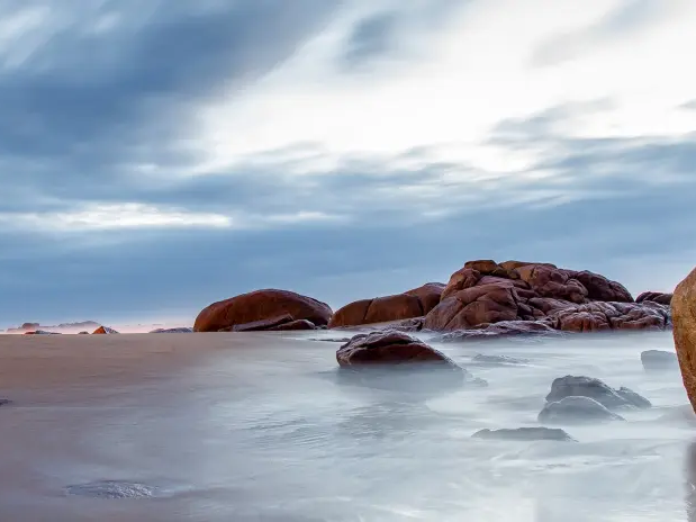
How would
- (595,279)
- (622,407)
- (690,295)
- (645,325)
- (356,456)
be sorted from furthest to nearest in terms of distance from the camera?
(595,279), (645,325), (622,407), (690,295), (356,456)

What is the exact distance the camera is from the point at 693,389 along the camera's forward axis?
14.5 feet

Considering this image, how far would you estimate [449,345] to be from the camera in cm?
1233

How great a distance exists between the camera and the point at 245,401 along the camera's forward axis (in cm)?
555

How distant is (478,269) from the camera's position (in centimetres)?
2146

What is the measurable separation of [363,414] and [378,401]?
25.6 inches

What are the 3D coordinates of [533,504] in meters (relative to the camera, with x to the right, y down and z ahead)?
(0.67, 0.88, 2.76)

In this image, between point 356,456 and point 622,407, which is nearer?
point 356,456

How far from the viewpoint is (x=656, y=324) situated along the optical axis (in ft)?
53.5

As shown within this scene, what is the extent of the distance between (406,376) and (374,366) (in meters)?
0.61

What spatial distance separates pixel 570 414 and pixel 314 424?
154 centimetres

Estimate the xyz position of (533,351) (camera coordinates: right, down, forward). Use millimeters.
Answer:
(2628, 1283, 10823)

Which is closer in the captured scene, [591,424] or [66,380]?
[591,424]

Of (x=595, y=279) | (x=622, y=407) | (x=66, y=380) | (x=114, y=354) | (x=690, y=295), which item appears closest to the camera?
(x=690, y=295)

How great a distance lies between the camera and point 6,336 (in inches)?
438

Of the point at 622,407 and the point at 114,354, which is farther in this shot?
the point at 114,354

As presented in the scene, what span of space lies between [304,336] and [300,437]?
32.3ft

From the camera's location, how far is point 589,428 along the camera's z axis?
4.31m

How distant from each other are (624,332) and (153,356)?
10.3 m

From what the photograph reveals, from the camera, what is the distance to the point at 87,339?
10684 mm

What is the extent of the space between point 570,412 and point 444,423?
77cm

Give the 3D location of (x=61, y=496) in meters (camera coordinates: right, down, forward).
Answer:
(-1.07, 0.88, 2.82)

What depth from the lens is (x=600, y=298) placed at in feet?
69.7
